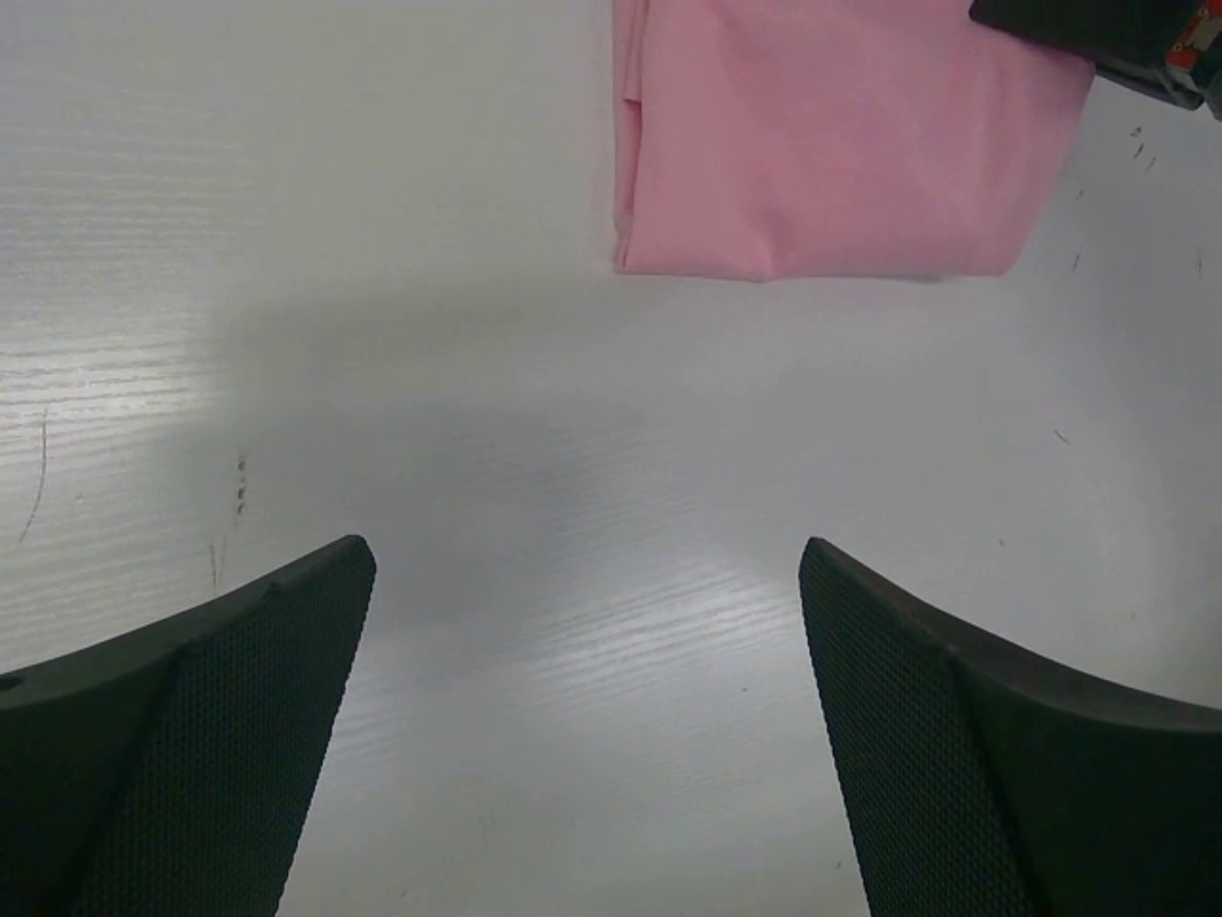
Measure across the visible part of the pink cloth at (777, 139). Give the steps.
Actual span ≈ 18.1 cm
Edge pixels: (617, 139), (1072, 139)
Apparent span = 1072 - 617 = 455 px
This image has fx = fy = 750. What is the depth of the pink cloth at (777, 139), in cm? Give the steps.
Depth = focal length · actual span / apparent span = 750 · 18.1 / 455 = 29.8 cm
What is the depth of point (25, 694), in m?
0.071
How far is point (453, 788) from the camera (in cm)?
28.4
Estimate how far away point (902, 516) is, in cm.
37.1
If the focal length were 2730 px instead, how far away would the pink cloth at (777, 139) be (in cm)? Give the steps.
Depth = focal length · actual span / apparent span = 2730 · 18.1 / 455 = 108.6 cm
